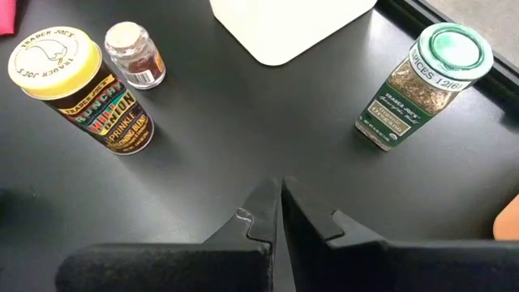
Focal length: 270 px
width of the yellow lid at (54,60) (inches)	2
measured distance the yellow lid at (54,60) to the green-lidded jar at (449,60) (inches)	9
